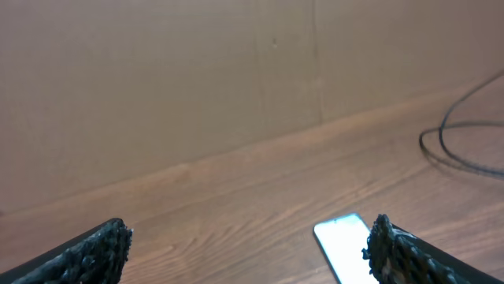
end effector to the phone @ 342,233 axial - 21.0 cm
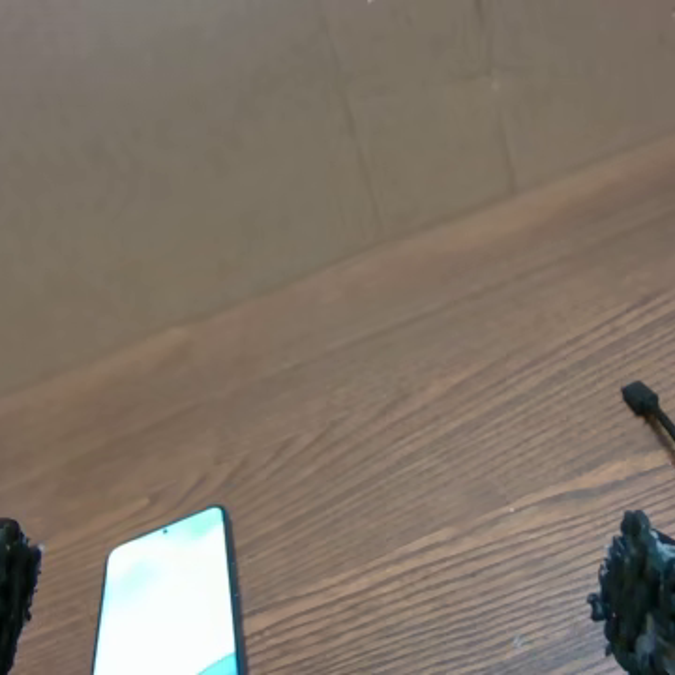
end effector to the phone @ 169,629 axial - 13.3 cm
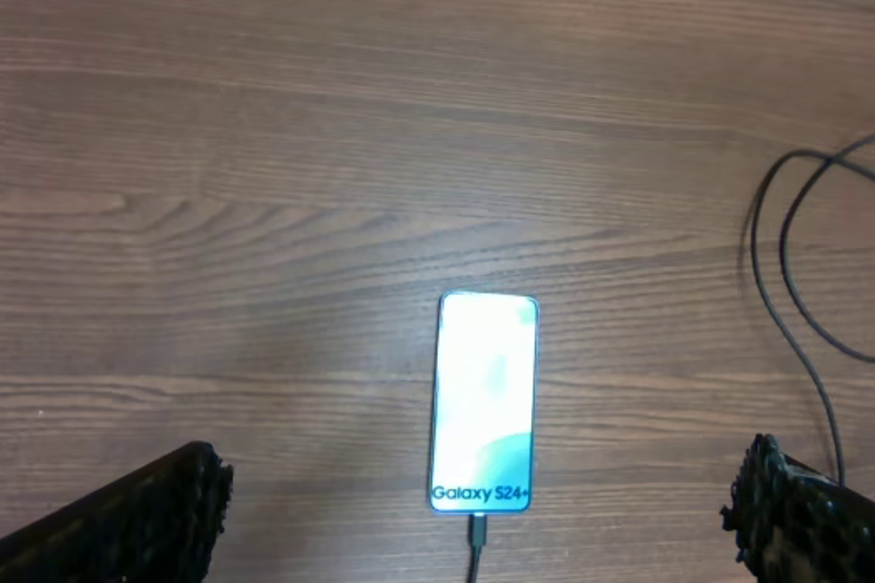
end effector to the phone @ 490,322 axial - 28.7 cm
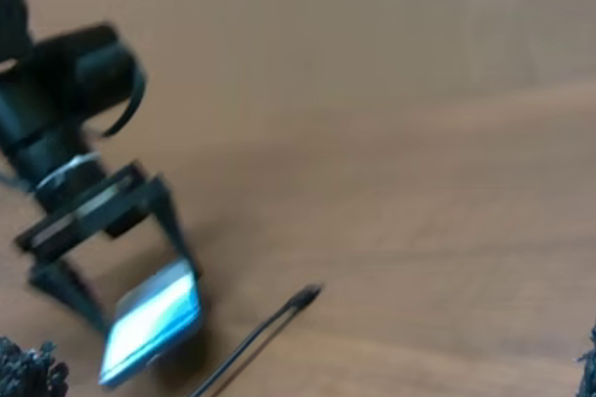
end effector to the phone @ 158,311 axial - 23.8 cm
